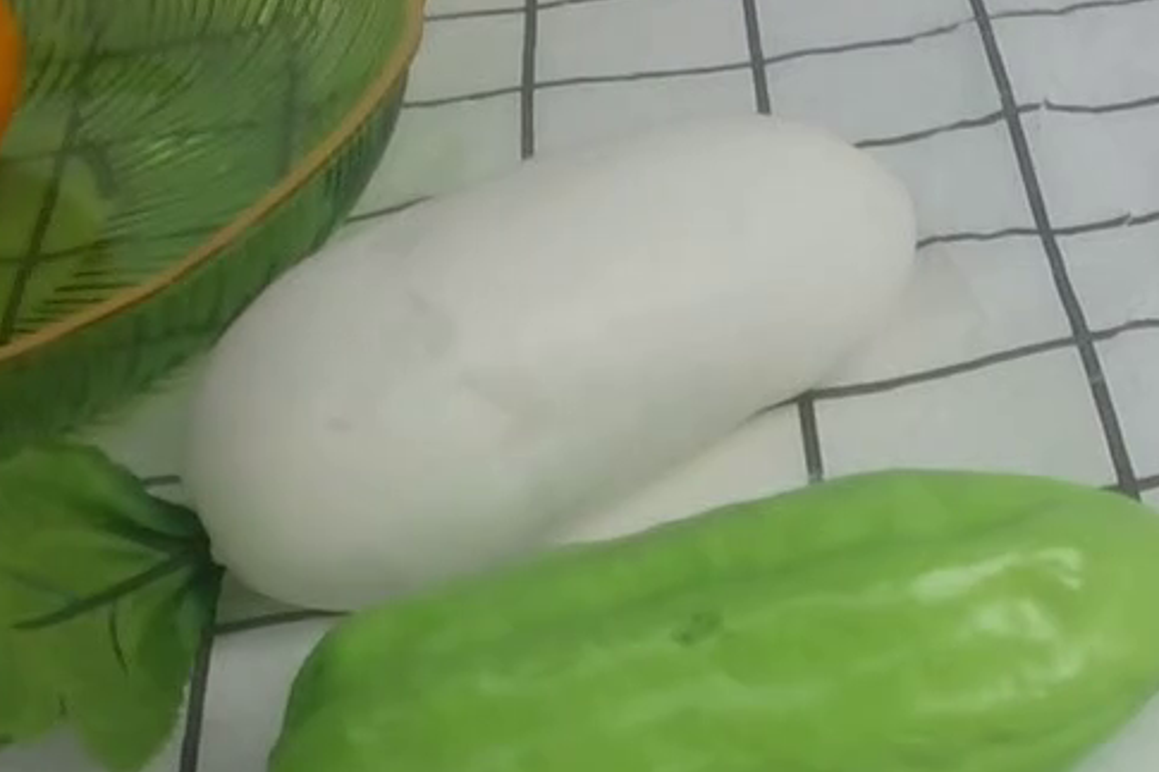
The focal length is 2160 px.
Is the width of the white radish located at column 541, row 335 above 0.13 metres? No
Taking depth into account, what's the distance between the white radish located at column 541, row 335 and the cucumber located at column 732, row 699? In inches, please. ~3 inches
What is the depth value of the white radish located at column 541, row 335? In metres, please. ~0.32 metres
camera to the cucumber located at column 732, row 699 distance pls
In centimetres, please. ~26 centimetres
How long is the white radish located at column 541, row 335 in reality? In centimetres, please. ~12 centimetres
